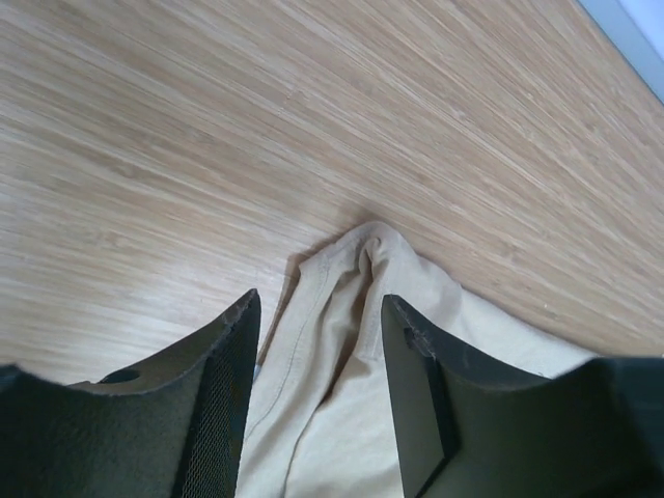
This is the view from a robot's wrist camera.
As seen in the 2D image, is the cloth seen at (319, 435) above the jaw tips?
no
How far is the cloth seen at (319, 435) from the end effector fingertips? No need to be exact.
7 in
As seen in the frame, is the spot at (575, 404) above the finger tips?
no
